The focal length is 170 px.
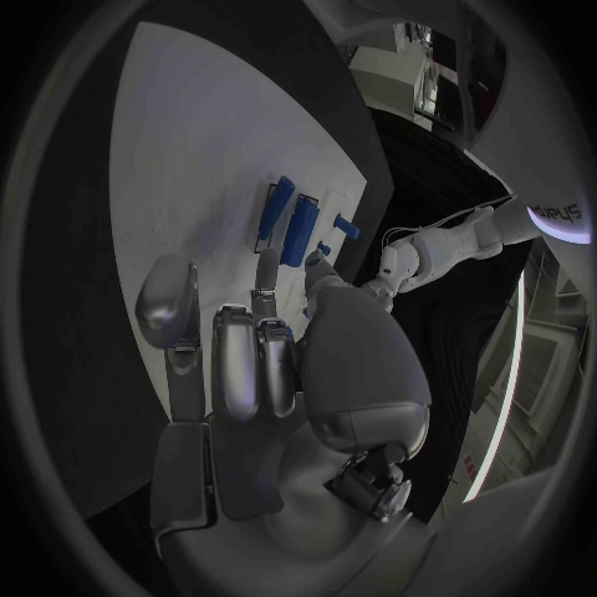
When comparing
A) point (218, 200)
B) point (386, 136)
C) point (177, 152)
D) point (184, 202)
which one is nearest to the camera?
point (177, 152)

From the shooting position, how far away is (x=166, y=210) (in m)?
0.086

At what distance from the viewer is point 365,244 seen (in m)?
0.574

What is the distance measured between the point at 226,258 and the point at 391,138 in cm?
156.3

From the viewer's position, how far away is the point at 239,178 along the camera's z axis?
0.387 feet

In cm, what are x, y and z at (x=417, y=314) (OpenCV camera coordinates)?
(81.4, 8.6, 93.0)

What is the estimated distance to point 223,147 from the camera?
0.095 m

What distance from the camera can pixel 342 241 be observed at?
1.196 ft

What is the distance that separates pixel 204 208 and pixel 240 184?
34mm

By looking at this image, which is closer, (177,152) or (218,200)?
(177,152)

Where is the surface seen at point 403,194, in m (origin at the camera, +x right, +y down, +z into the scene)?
(0.854, -0.642, 1.048)

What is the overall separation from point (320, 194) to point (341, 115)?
0.094m

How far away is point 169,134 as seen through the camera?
0.212 feet

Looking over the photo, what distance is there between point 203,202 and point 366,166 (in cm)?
32.1

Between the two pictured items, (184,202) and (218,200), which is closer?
(184,202)

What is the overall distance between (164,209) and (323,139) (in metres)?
0.177

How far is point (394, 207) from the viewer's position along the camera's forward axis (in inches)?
43.06

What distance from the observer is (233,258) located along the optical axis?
0.509ft

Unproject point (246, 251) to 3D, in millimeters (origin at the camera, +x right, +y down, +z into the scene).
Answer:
(-48, -38, 165)

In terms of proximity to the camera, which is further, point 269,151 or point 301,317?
point 301,317

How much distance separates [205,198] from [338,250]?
0.318 meters

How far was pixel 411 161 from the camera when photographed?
3.153ft

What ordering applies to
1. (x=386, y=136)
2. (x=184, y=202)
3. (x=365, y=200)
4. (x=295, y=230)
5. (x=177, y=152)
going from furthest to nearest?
(x=386, y=136), (x=365, y=200), (x=295, y=230), (x=184, y=202), (x=177, y=152)
